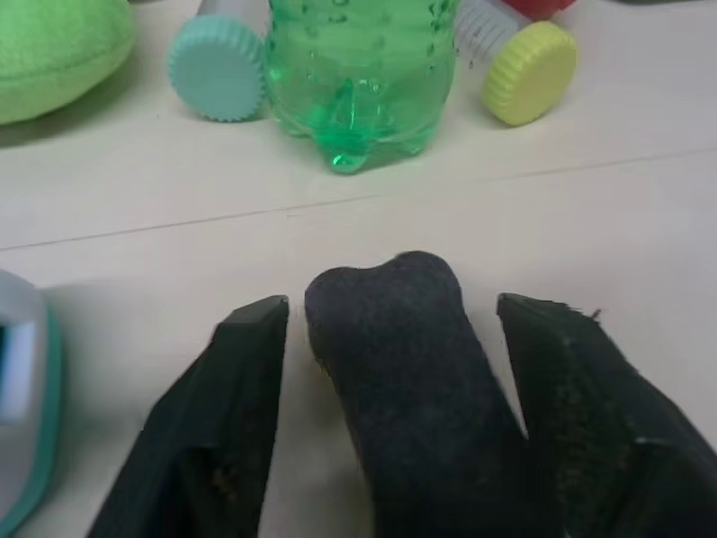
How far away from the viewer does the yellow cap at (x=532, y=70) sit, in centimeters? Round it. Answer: 16cm
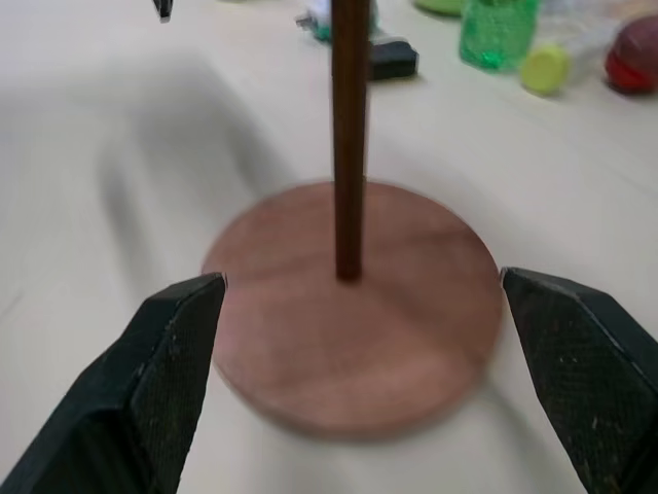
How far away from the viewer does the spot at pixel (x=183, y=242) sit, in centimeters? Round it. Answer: 22cm
